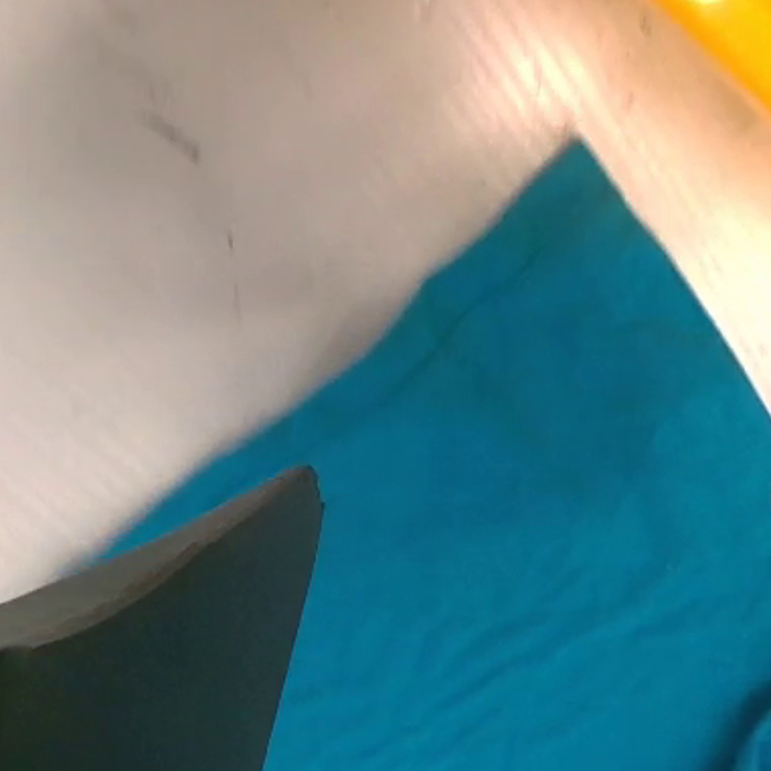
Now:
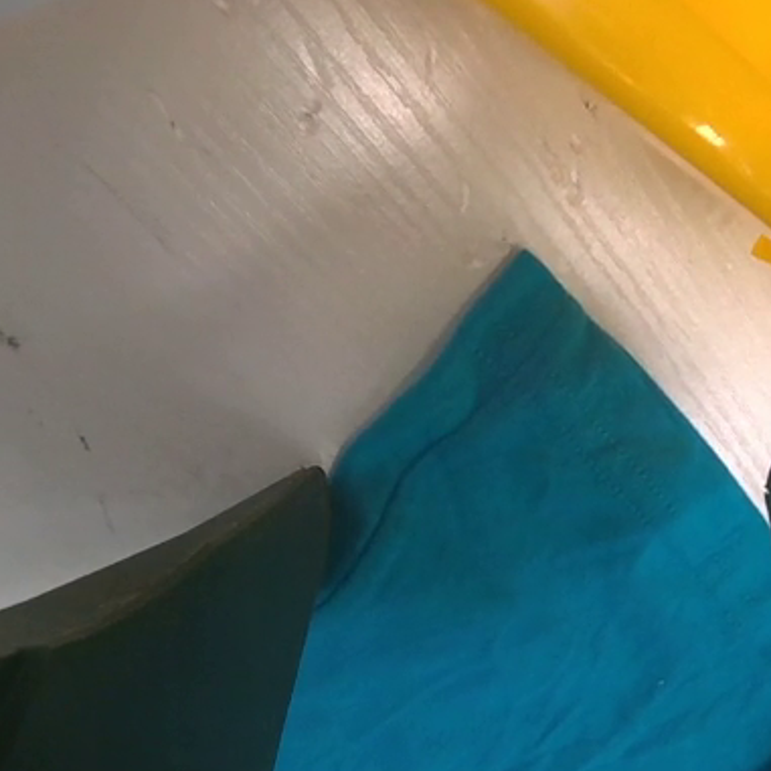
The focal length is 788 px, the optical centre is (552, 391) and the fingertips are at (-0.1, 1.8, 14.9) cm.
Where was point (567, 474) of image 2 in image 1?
[598, 342]
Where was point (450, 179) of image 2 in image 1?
[527, 75]
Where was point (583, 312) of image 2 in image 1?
[624, 199]
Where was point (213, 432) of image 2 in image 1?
[323, 248]
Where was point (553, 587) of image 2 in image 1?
[577, 446]
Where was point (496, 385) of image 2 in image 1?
[545, 251]
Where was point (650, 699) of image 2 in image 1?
[658, 581]
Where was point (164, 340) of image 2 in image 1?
[298, 170]
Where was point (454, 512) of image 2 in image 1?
[497, 356]
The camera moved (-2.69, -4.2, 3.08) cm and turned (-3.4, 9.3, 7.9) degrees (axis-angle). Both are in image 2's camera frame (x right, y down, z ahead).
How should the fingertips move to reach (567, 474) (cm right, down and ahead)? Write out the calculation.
In image 1: (598, 342)
Lens distortion: small
With the camera's turn undone = (598, 342) rotated by (3.4, -9.3, -7.9) degrees = (459, 297)
Parallax in y = 297 - 474 = -177 px
Pixels from centre = 297 - 391 = -94 px
Depth = (focal length · move down - pixels from centre · move ahead) / parallax = (788 · (-4.2) - (-94) · 3.08) / (-177) = (-3309.6 - (-289.52)) / (-177) = -3020.08 / (-177) = 17.1 cm
Right of the camera = (x - centre x) · depth / focal length = (567 - 552) · 17.1 / 788 = 0.3 cm
Down from the camera = (y - centre y) · depth / focal length = (474 - 391) · 17.1 / 788 = 1.8 cm
Offset = (right, down, depth) - fingertips = (0.3, 1.8, 17.1) - (-0.1, 1.8, 14.9) = (0.4, 0.0, 2.2) cm
If I closed now, would that point be between the fingertips? maybe
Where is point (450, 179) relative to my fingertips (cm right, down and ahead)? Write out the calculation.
In image 1: (527, 75)
Lens distortion: small
With the camera's turn undone = (527, 75) rotated by (3.4, -9.3, -7.9) degrees = (346, 27)
Parallax in y = 27 - 179 = -152 px
Pixels from centre = 27 - 391 = -364 px
Depth = (focal length · move down - pixels from centre · move ahead) / parallax = (788 · (-4.2) - (-364) · 3.08) / (-152) = (-3309.6 - (-1121.12)) / (-152) = -2188.48 / (-152) = 14.4 cm
Right of the camera = (x - centre x) · depth / focal length = (450 - 552) · 14.4 / 788 = -1.9 cm
Down from the camera = (y - centre y) · depth / focal length = (179 - 391) · 14.4 / 788 = -3.9 cm
Offset = (right, down, depth) - fingertips = (-1.9, -3.9, 14.4) - (-0.1, 1.8, 14.9) = (-1.8, -5.7, -0.5) cm
If I closed now, would that point be between the fingertips? no
